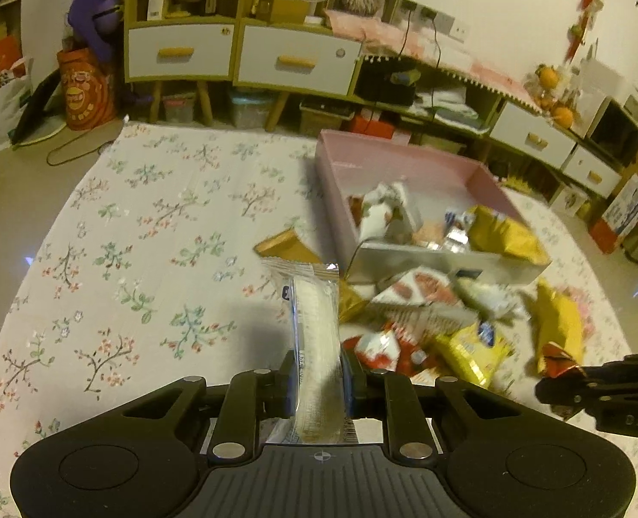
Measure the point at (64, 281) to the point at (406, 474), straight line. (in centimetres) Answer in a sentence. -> A straight line from the point at (64, 281) to the point at (406, 474) would be 29.5 cm long.
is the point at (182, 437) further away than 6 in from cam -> no
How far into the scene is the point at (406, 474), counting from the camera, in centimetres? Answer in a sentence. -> The distance from the camera to the point at (406, 474) is 5.0 cm.
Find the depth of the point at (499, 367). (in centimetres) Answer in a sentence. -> The point at (499, 367) is at a depth of 24.4 cm.
